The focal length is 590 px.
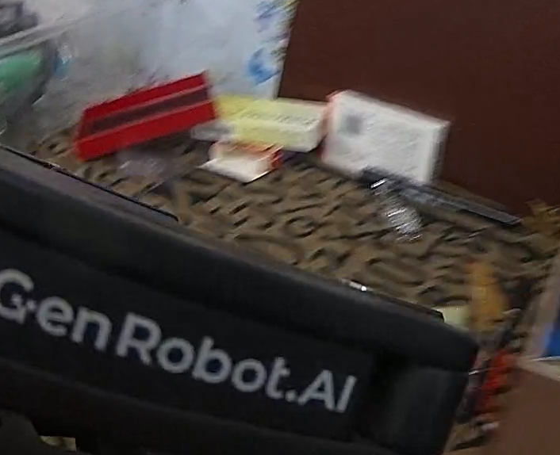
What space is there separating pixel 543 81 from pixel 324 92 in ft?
0.669

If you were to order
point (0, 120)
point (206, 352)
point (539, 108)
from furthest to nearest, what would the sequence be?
point (0, 120), point (539, 108), point (206, 352)

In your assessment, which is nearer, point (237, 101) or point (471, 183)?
point (471, 183)

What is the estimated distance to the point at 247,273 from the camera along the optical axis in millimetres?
51

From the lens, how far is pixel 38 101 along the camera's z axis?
529 millimetres

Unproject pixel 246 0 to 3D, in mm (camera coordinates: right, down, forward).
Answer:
(-39, -220, 550)

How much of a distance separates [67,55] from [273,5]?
0.220 metres

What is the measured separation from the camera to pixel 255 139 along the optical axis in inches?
19.59

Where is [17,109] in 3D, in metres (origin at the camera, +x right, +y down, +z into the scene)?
(-0.248, -0.102, 0.503)

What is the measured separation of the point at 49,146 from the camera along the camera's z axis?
52.3 cm

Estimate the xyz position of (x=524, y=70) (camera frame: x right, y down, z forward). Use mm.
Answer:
(180, -117, 403)

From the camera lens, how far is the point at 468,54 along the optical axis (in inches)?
16.84

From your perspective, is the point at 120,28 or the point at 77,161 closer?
the point at 77,161

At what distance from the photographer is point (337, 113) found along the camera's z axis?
0.509 m

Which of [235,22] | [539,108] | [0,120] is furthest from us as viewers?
[235,22]

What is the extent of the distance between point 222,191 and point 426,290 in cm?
19.0

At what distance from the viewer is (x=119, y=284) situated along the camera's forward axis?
0.161 ft

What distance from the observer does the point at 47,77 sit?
0.541m

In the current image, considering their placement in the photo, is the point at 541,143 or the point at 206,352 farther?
the point at 541,143

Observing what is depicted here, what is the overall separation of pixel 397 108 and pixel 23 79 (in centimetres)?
35.1

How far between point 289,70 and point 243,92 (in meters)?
0.063

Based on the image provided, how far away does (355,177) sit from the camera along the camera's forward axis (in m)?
0.505

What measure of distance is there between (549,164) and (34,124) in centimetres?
45.4
